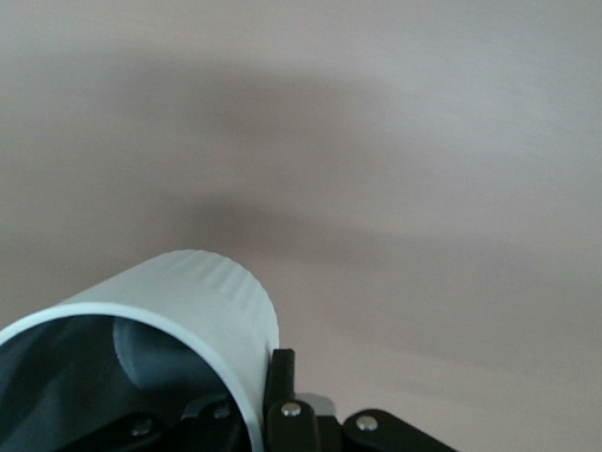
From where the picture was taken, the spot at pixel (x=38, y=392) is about 155 mm away.
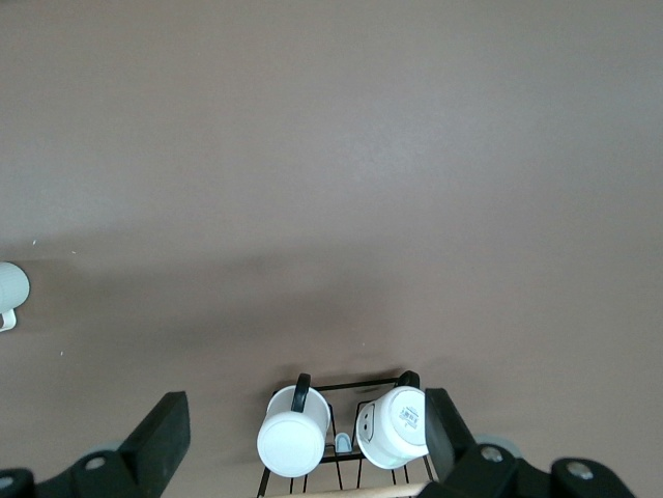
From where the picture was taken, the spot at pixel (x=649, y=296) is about 612 mm away.
